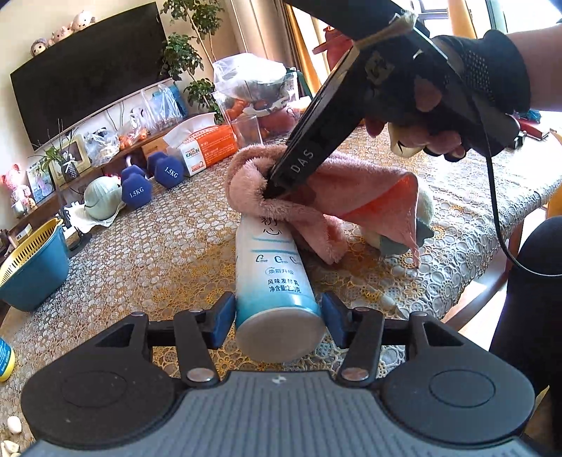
From where the picture was taken, the container located at column 276, row 278 is about 13.6 cm away.
The z-distance from the camera to the spot at column 237, row 133 is 51.1 cm.
The distance from the container located at column 276, row 278 to the spot at column 446, row 368 is 9.6 cm.
By my estimate, the spot at column 157, row 111 is 152.8 cm from the camera.
Of the two, the spot at column 103, row 234 and the spot at column 159, row 394, the one nearest the camera is the spot at column 159, row 394.
The distance separating the spot at column 215, row 216 and the spot at column 237, row 133 is roughly 24.6 cm.
Of the spot at column 215, row 216 and the spot at column 446, row 368, the one farther from the camera is the spot at column 215, row 216.
The camera sees the spot at column 326, row 406 at a depth of 4.9 cm.
